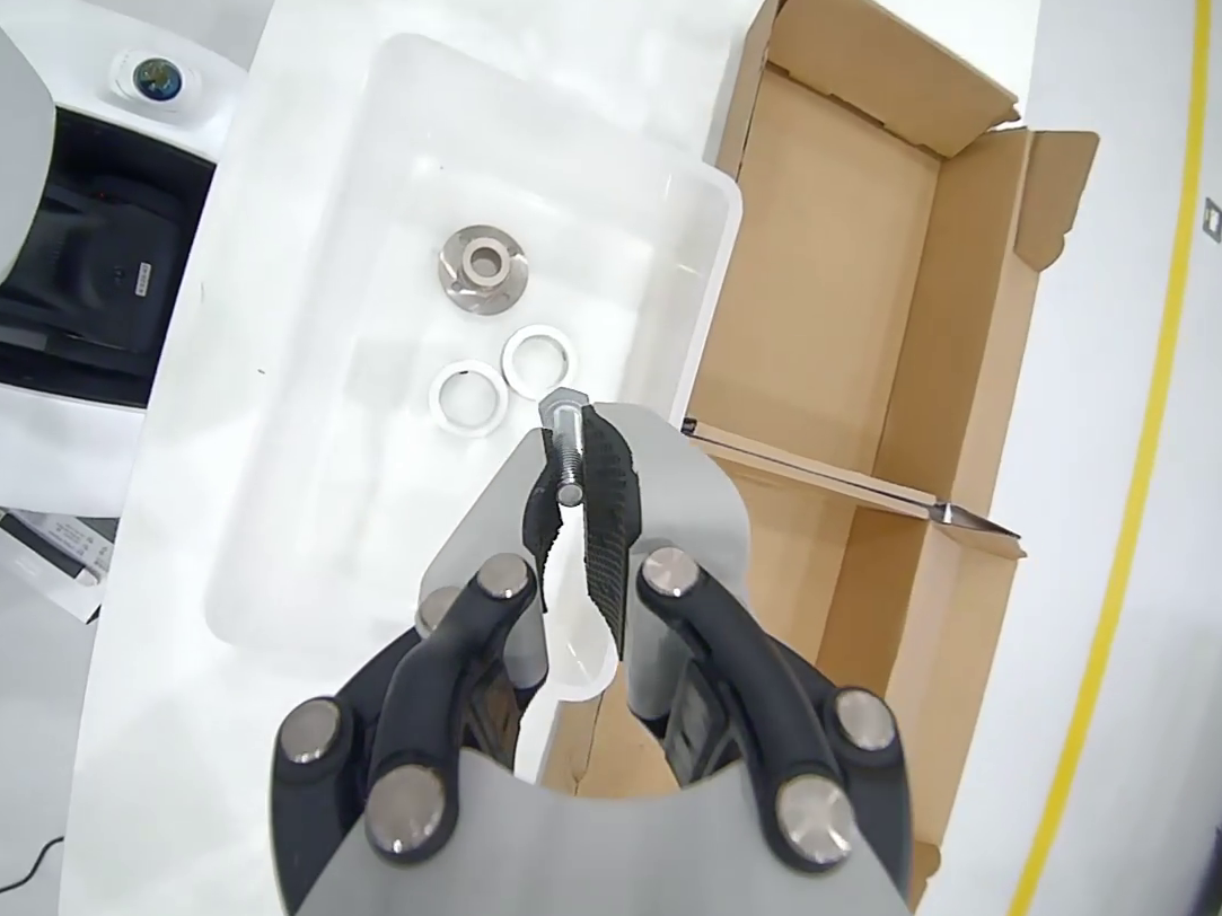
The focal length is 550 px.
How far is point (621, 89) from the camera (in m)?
0.374
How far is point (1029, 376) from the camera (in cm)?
142.5
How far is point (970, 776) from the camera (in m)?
1.436
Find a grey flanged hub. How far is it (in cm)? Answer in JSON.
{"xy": [483, 271], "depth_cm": 34.2}
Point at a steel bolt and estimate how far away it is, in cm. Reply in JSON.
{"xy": [563, 450], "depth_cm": 12.5}
